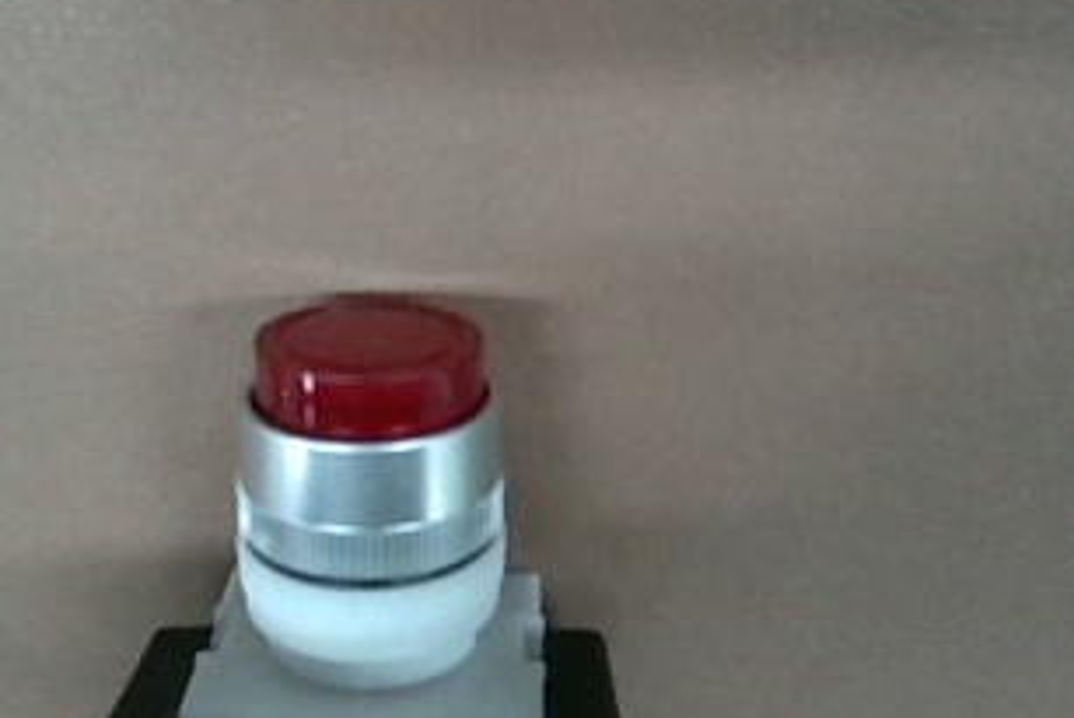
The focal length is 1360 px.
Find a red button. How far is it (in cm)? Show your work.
Location: (369, 380)
Endpoints: (257, 367), (484, 367)
Apparent span = 484 - 257 = 227 px
True span: about 2.3 cm
Distance from the camera = focal length * true span / apparent span = 1360 * 2.3 / 227 = 13.8 cm
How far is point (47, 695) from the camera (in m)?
0.167
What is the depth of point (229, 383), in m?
0.155
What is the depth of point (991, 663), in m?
0.163
